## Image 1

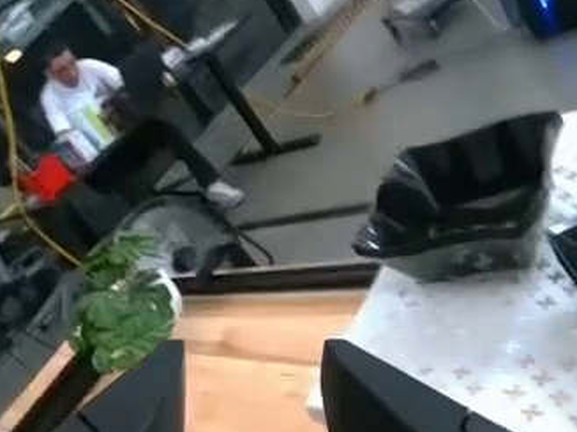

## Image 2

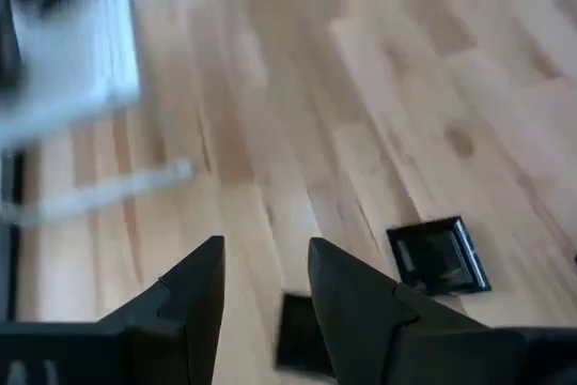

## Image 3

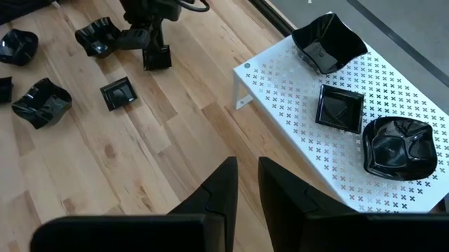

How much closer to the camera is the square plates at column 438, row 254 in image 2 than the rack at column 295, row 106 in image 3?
5.7 centimeters
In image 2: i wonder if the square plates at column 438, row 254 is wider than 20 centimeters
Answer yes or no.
No
